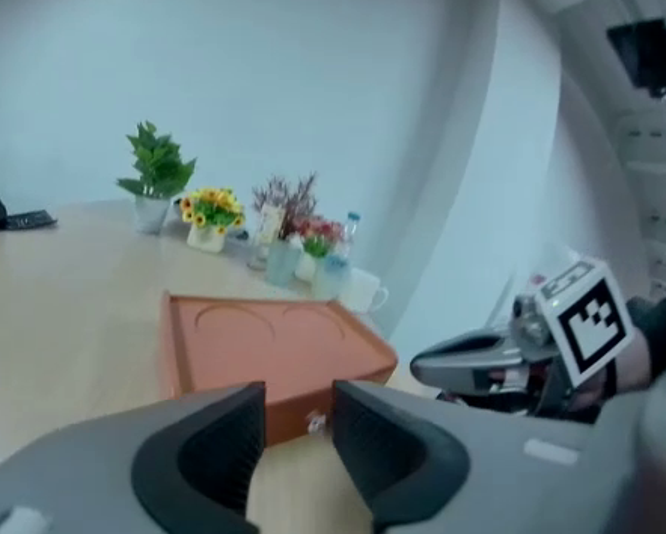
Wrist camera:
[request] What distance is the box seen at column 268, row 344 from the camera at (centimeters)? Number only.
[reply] 20.6
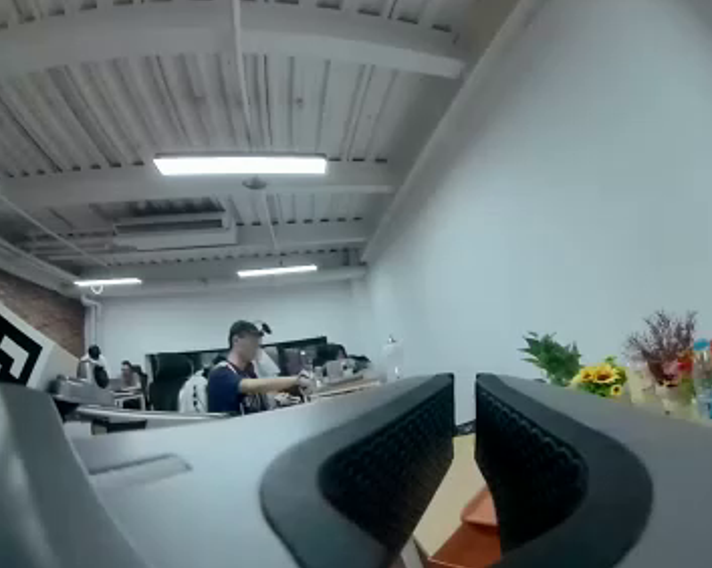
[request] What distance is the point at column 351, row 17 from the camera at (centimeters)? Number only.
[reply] 158.8
